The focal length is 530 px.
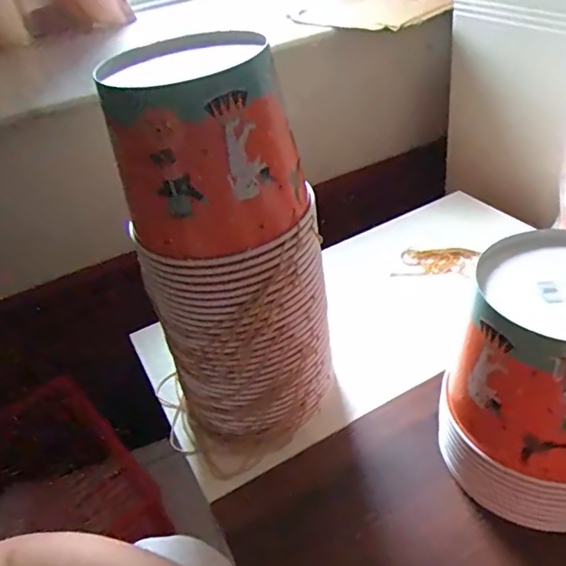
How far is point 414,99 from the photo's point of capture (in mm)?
1073

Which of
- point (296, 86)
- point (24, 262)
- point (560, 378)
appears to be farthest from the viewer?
point (296, 86)

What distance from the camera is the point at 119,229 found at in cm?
73.0

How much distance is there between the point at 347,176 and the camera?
1.105 meters

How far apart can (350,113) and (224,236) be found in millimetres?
702

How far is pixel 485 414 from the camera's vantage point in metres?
0.410

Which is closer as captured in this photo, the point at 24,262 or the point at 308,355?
the point at 308,355

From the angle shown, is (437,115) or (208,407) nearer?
(208,407)

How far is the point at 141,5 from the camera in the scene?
1325 millimetres

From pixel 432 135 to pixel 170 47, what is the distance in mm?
851

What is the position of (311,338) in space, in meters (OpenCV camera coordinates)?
(0.027, 0.053, 0.504)

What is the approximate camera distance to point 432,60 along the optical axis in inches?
40.09

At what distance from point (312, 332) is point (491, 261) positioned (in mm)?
172

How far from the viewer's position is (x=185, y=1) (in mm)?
1258

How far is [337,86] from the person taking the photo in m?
0.947

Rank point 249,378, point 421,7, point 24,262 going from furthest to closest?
point 421,7 → point 24,262 → point 249,378

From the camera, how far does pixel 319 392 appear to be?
21.76 inches

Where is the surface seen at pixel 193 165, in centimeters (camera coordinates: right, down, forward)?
(-6.4, -8.5, 38.1)

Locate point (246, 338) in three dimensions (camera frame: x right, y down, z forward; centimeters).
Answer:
(-3.2, 4.9, 46.3)

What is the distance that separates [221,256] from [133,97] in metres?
0.129

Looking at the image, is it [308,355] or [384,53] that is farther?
[384,53]

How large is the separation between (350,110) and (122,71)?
2.180ft

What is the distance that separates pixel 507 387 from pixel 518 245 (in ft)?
0.400
